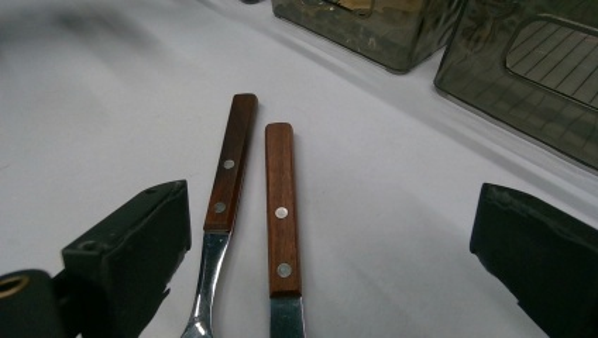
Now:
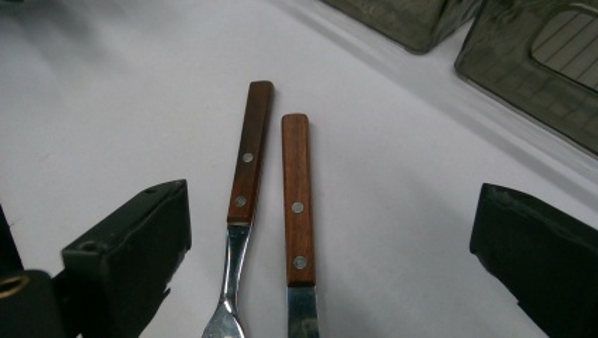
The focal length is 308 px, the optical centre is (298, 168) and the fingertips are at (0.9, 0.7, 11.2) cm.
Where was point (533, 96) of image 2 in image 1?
[512, 108]
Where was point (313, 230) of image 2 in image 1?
[298, 238]
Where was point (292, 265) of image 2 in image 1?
[275, 273]
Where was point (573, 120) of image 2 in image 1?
[551, 130]
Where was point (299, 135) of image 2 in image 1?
[283, 143]
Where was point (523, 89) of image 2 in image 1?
[502, 102]
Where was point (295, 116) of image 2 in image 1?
[279, 124]
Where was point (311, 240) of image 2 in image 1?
[296, 247]
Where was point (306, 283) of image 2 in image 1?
[291, 293]
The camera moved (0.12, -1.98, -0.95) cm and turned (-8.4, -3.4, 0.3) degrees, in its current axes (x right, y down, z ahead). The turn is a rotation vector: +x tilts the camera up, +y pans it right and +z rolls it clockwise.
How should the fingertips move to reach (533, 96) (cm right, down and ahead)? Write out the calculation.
Match in image 1: (512, 108)
Lens distortion: small
Corrected for the turn = (512, 108) rotated by (8.4, 3.4, -0.3) degrees = (550, 54)
Parallax in y = 54 - 96 = -42 px
Pixels from centre = 54 - 168 = -114 px
Depth = (focal length * move down - pixels from centre * move ahead) / parallax = (308 * (-1.98) - (-114) * (-0.95)) / (-42) = (-609.84 - 108.3) / (-42) = -718.14 / (-42) = 17.1 cm
Right of the camera ~ 13.2 cm
Down from the camera ~ -4.1 cm
From the fingertips = (right, down, depth) - fingertips = (13.2, -4.1, 17.1) - (0.9, 0.7, 11.2) = (12.3, -4.8, 5.9) cm
Between the fingers? no
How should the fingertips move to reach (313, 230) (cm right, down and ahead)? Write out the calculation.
Match in image 1: (298, 238)
Lens distortion: small
Corrected for the turn = (298, 238) rotated by (8.4, 3.4, -0.3) degrees = (316, 192)
Parallax in y = 192 - 230 = -38 px
Pixels from centre = 192 - 168 = 24 px
Depth = (focal length * move down - pixels from centre * move ahead) / parallax = (308 * (-1.98) - 24 * (-0.95)) / (-38) = (-609.84 - (-22.8)) / (-38) = -587.04 / (-38) = 15.4 cm
Right of the camera = (x - centre x) * depth / focal length = (313 - 298) * 15.4 / 308 = 0.8 cm
Down from the camera = (y - centre y) * depth / focal length = (230 - 168) * 15.4 / 308 = 3.1 cm
From the fingertips = (right, down, depth) - fingertips = (0.8, 3.1, 15.4) - (0.9, 0.7, 11.2) = (-0.1, 2.4, 4.2) cm
Between the fingers? no
